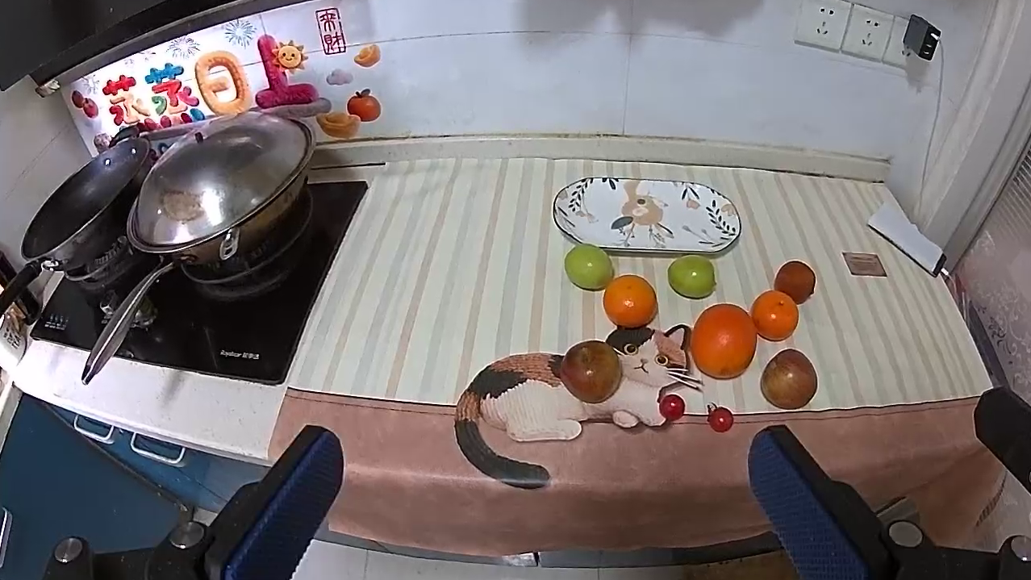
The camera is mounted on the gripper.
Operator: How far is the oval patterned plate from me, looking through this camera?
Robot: 0.734 meters
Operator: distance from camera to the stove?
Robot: 0.633 meters
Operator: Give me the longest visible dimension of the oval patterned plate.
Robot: 0.287 meters
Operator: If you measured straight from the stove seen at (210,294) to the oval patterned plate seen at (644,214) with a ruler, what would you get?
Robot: 0.680 meters
